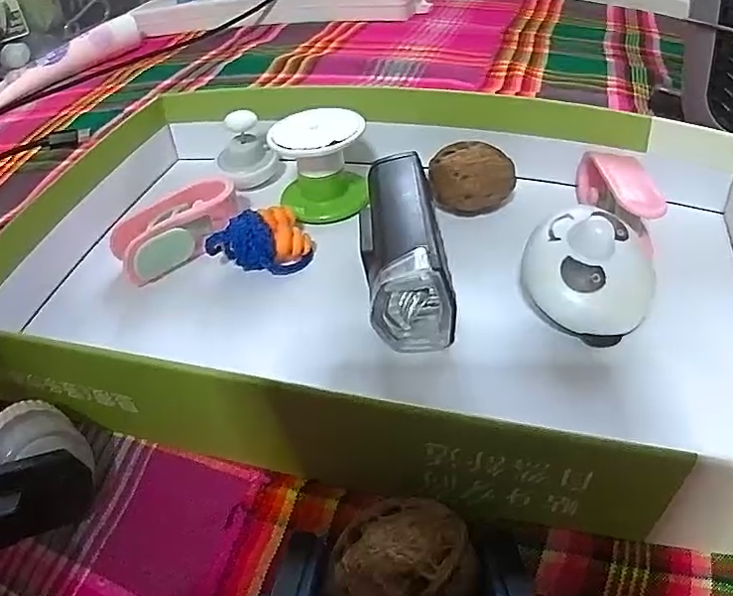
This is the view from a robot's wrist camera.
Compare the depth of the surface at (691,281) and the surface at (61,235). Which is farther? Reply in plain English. Measured from the camera, the farther of the surface at (691,281) and the surface at (61,235) is the surface at (61,235).
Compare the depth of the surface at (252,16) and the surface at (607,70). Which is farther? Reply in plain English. Measured from the camera, the farther of the surface at (252,16) and the surface at (607,70) is the surface at (252,16).
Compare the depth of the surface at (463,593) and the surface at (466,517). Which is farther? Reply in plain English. Measured from the camera, the farther of the surface at (463,593) and the surface at (466,517) is the surface at (466,517).
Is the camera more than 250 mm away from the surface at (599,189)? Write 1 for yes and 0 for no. 0
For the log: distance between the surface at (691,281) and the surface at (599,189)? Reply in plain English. Taking depth into account, the surface at (691,281) and the surface at (599,189) are 43 mm apart.
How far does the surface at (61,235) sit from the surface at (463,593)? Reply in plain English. The 3D distance between the surface at (463,593) and the surface at (61,235) comes to 186 mm.
